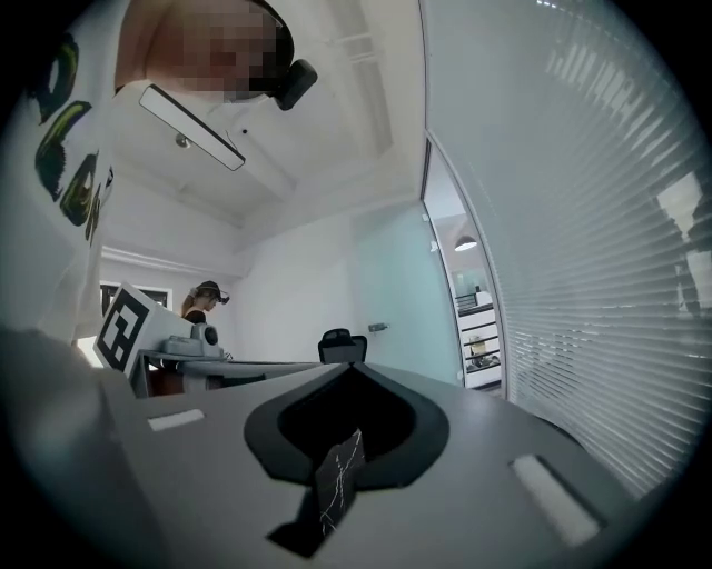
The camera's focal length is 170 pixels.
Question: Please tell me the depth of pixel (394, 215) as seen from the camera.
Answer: 1950 millimeters from the camera.

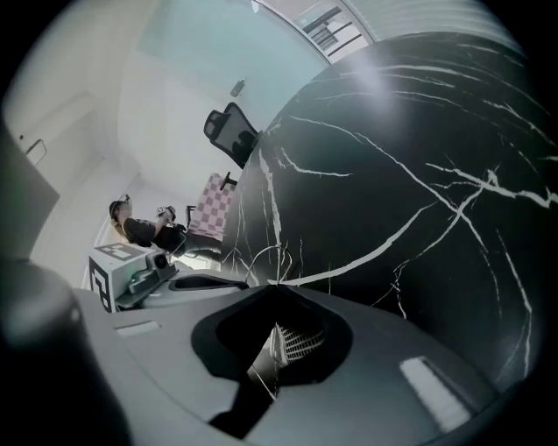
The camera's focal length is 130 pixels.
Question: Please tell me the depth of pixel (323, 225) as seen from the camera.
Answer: 131 millimeters from the camera.

